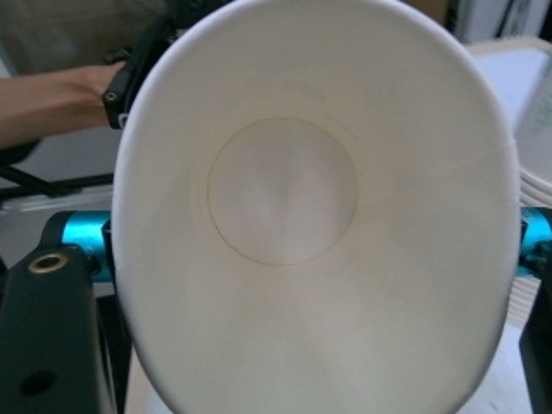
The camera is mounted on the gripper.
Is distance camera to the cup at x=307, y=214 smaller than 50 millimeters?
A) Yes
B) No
B
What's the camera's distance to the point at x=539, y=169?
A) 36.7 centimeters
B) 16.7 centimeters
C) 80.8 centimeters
B
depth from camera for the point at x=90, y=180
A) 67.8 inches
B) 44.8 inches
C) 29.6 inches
A
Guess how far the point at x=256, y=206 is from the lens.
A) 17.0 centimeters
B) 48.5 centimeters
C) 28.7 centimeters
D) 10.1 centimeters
D
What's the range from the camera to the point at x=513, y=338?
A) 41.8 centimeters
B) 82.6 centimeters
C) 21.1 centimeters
C
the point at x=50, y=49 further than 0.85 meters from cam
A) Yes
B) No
A
